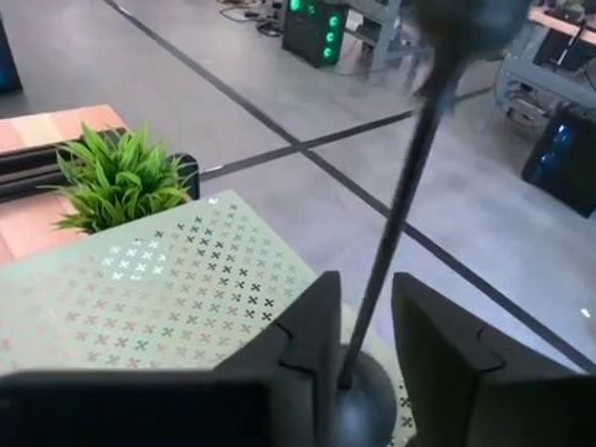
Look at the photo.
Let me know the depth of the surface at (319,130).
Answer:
The depth is 245.7 cm.
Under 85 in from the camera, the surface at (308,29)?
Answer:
No.
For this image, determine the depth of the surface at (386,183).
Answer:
That's 214.8 cm.
